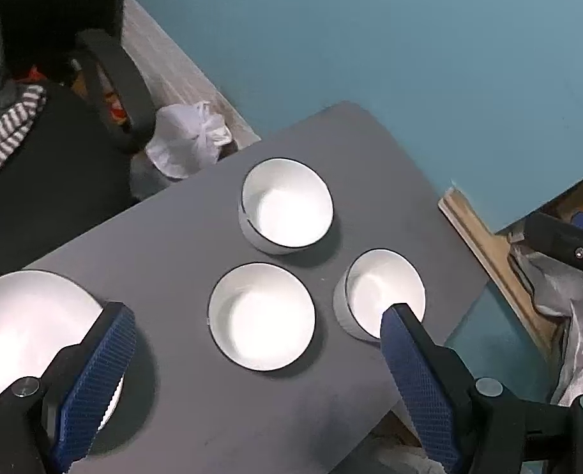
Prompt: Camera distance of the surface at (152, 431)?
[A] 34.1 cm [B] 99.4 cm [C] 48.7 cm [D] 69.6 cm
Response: A

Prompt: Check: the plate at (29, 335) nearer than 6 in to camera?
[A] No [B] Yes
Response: A

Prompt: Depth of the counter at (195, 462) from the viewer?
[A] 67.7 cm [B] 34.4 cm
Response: B

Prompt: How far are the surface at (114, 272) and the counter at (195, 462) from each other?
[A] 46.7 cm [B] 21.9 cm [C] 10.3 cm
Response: B

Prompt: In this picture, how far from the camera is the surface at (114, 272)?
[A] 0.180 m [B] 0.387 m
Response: B

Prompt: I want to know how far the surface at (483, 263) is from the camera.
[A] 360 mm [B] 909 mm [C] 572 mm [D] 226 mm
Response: C

